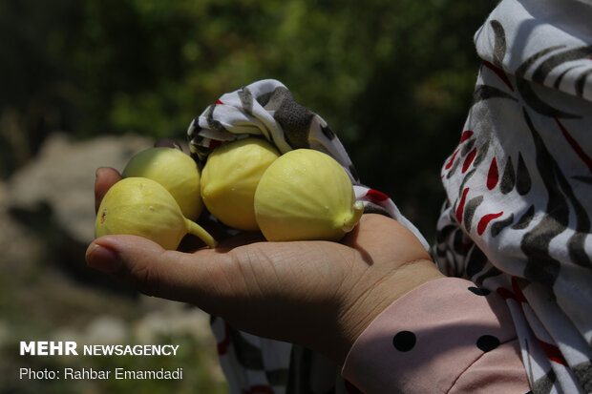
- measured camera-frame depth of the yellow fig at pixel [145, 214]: 0.443 m
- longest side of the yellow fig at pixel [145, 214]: 0.056 m
